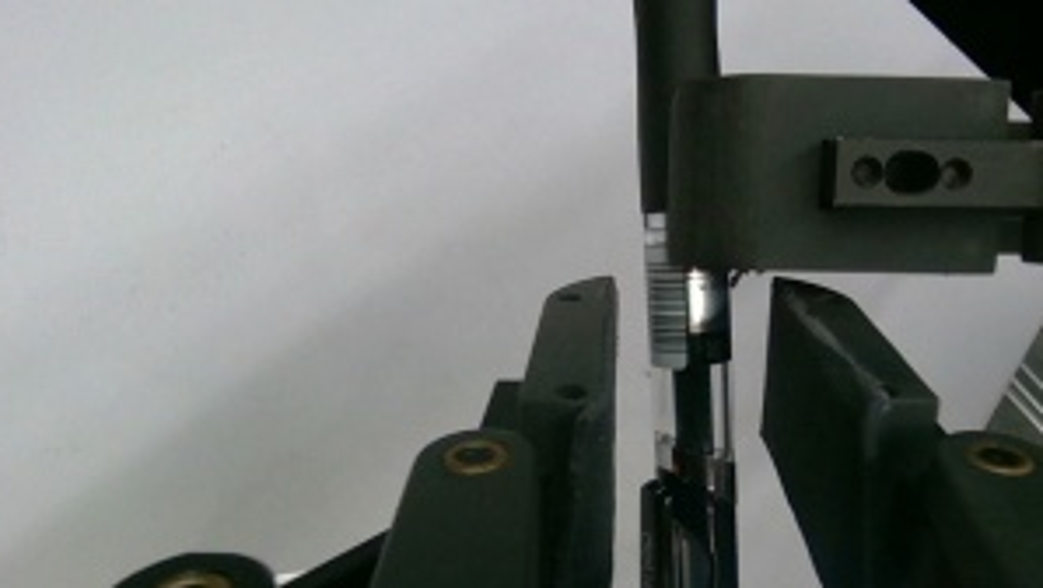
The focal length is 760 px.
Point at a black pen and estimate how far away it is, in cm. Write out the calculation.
Pixel: (687, 537)
Endpoints: (652, 336), (729, 334)
Span in pixels = sqrt((729 - 652)^2 + (336 - 334)^2) = 77 px
Physical span: about 1.1 cm
Distance = focal length * physical span / span in pixels = 760 * 1.1 / 77 = 10.9 cm
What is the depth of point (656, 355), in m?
0.105
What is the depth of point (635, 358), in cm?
27.1
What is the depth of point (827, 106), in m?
0.086
